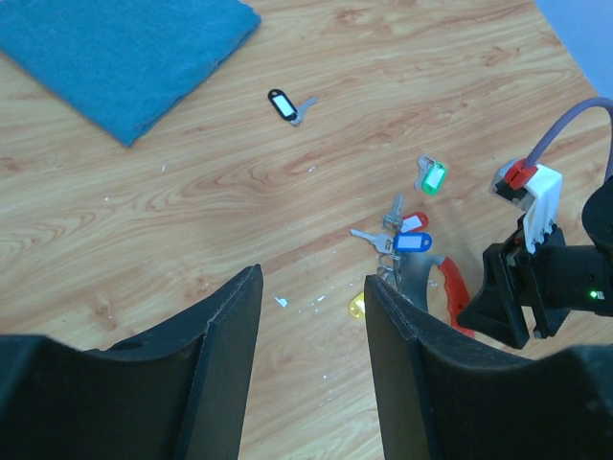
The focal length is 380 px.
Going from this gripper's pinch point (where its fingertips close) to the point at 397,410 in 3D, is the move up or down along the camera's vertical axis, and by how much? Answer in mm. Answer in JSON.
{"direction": "down", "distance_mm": 23}

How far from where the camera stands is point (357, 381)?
1.257 ft

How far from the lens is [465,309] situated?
0.392 meters

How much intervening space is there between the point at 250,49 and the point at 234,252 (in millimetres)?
269

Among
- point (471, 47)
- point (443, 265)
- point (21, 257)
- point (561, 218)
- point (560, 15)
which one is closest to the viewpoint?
point (21, 257)

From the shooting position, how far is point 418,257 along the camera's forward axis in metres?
0.440

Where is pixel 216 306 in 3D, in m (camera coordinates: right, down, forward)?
(-0.026, 0.020, 0.102)

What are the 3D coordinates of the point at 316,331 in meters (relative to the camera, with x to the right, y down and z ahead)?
(0.004, 0.101, 0.389)

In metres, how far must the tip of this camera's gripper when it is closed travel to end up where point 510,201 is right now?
0.252

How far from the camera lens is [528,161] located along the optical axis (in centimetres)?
30.8

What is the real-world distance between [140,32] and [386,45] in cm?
32.6

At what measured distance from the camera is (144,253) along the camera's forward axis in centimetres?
37.3

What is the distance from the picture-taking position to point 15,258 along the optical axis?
344mm

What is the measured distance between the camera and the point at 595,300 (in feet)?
0.965

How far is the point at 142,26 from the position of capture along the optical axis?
0.431 meters

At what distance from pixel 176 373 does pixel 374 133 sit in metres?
0.459

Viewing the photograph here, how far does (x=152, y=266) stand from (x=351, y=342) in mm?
217

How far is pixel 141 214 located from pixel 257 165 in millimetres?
135

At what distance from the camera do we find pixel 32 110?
0.388 meters

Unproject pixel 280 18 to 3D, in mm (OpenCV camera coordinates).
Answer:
(-44, -291, 503)

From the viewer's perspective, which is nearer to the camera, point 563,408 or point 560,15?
point 563,408

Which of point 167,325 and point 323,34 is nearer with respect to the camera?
point 167,325

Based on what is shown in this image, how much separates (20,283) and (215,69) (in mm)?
310

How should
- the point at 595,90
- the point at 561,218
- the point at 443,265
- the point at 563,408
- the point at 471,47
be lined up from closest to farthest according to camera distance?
the point at 563,408
the point at 443,265
the point at 561,218
the point at 471,47
the point at 595,90

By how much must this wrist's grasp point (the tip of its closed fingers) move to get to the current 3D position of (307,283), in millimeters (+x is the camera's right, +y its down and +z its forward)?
(-4, 35, 253)

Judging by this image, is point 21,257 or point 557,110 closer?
point 21,257

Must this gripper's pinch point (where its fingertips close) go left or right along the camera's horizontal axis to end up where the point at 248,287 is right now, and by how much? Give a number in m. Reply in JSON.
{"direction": "left", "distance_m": 0.020}
